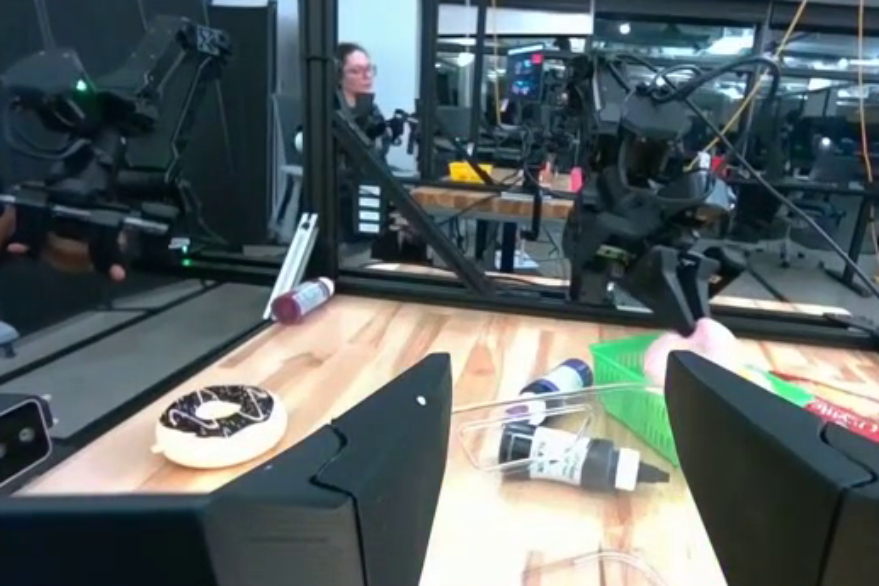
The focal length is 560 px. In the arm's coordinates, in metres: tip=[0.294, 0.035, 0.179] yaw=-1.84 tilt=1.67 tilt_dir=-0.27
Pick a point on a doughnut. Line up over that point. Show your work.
Doughnut: at (221, 425)
Going straight down, the gripper lands: below the picture
Gap right in the picture ≈ -0.210 m
Gap up in the picture ≈ 0.242 m
Picture right, in the arm's axes = (cos(yaw), sin(yaw)) = (cos(-1.84), sin(-1.84)) = (-0.266, -0.964)
Picture up, in the arm's axes = (-sin(yaw), cos(yaw)) = (0.964, -0.266)
Move = gap right × picture right + gap up × picture up = -0.210 × (-0.266, -0.964) + 0.242 × (0.964, -0.266) = (0.289, 0.138) m
New position = tip + move = (0.294, 0.035) + (0.289, 0.138) = (0.583, 0.173) m
Length of the move = √(0.289² + 0.138²) = 0.320 m
Already lined up (within 0.02 m)? 0.320 ≥ 0.02, so no
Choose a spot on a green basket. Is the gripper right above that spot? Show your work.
Green basket: at (633, 405)
Going straight down, the gripper lands: below the picture
Gap right in the picture ≈ 0.089 m
Gap up in the picture ≈ 0.309 m
Picture right, in the arm's axes = (cos(yaw), sin(yaw)) = (cos(-1.84), sin(-1.84)) = (-0.266, -0.964)
Picture up, in the arm's axes = (-sin(yaw), cos(yaw)) = (0.964, -0.266)
Move = gap right × picture right + gap up × picture up = 0.089 × (-0.266, -0.964) + 0.309 × (0.964, -0.266) = (0.274, -0.168) m
New position = tip + move = (0.294, 0.035) + (0.274, -0.168) = (0.568, -0.133) m
Length of the move = √(0.274² + (-0.168)²) = 0.321 m
Lined up (within 0.02 m)? 0.321 ≥ 0.02, so no
